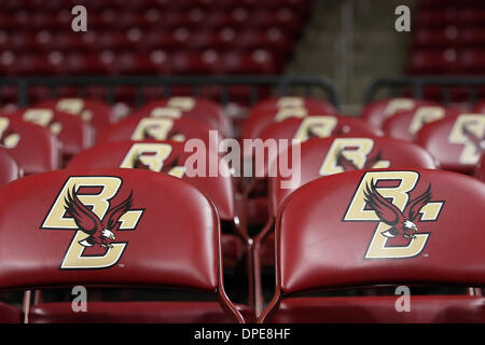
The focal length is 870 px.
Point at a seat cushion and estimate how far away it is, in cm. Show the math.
Pixel: (135, 313)
Opposite edges: (29, 315), (251, 313)
Apparent span = sqrt((251 - 29)**2 + (315 - 313)**2) = 222 px
Real span ~ 40.0 cm
Depth = focal length * real span / apparent span = 870 * 40.0 / 222 = 156.8 cm
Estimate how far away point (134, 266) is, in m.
1.450
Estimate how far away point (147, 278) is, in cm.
144.8
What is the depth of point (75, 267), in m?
1.443
